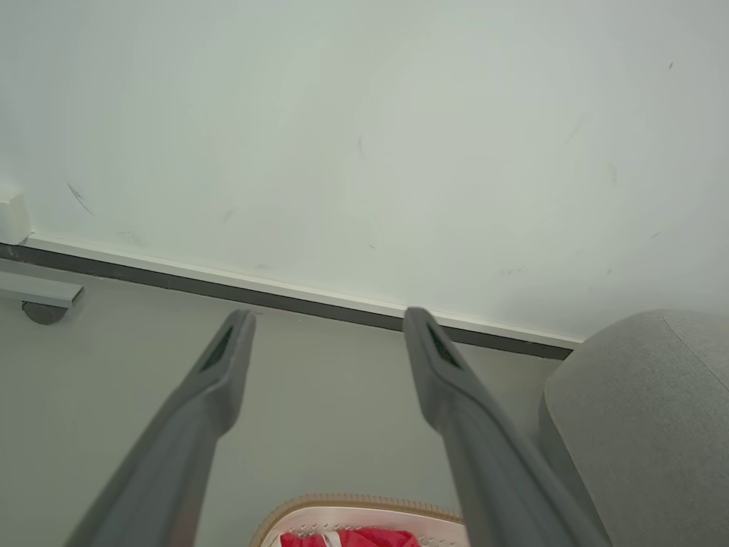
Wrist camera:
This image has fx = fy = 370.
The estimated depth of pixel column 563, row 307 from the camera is 85 cm.
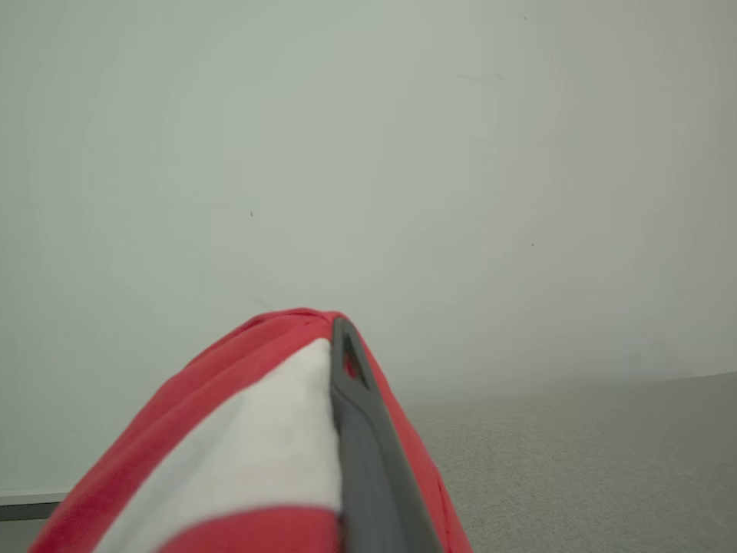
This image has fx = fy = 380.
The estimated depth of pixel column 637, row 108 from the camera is 76 cm.
